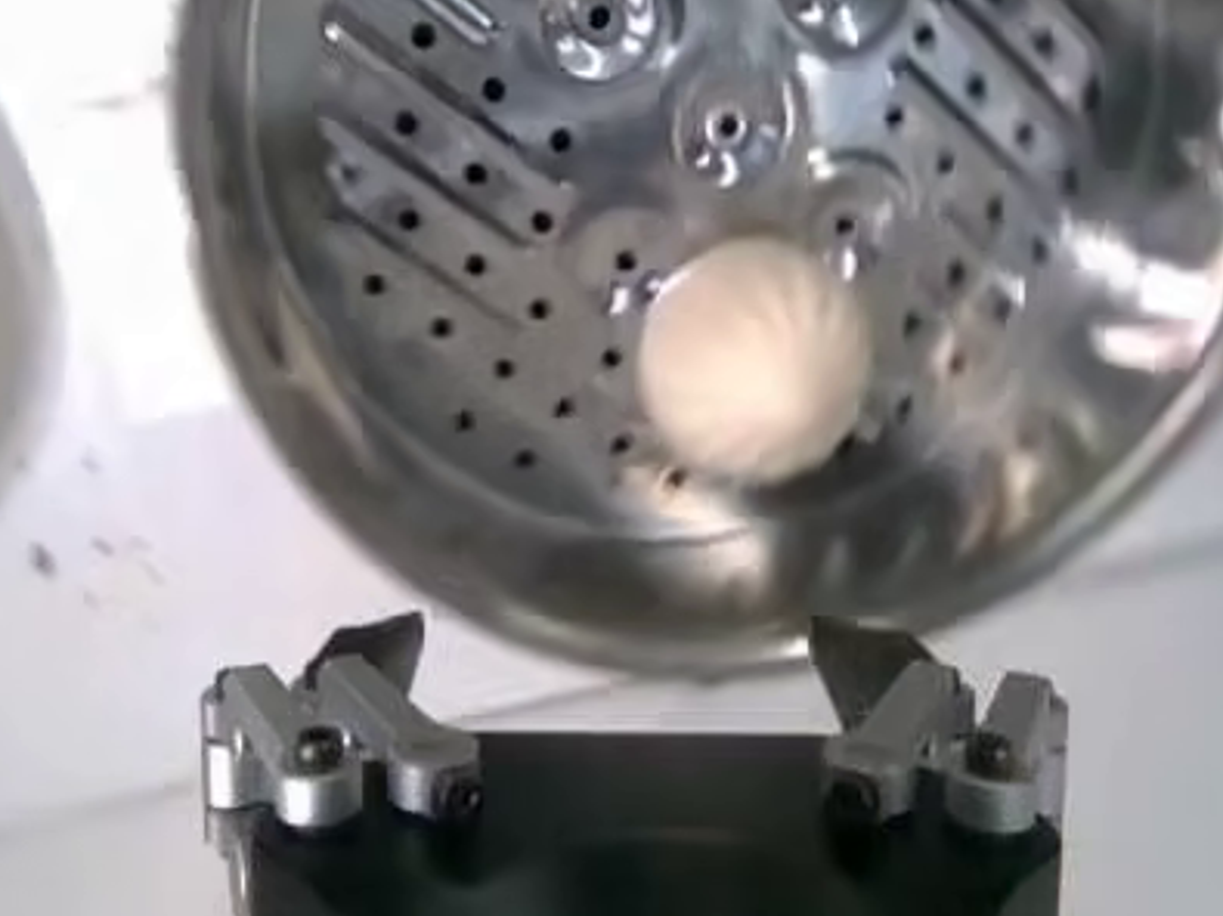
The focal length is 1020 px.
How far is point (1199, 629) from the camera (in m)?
0.522
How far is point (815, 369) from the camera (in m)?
0.310
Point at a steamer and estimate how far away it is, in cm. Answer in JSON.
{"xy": [503, 137], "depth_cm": 31.1}
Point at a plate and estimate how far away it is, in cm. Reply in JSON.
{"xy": [4, 289], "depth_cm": 43.9}
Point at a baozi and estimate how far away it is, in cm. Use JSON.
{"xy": [744, 360], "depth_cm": 31.1}
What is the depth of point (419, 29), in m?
0.295
